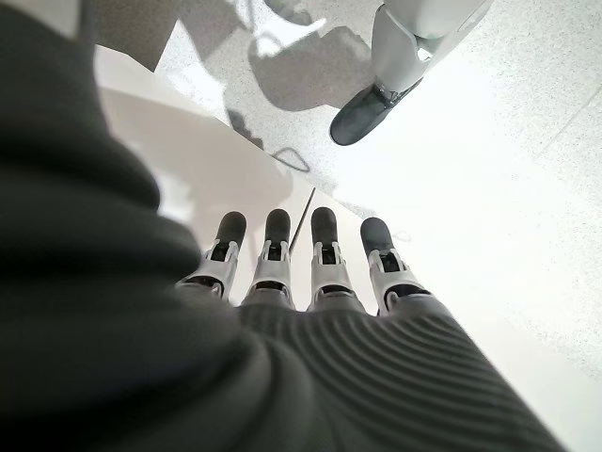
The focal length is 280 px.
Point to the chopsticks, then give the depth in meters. I can't see the chopsticks here.
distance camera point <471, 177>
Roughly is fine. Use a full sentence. Point <471, 177> has a depth from the camera of 0.48 m.
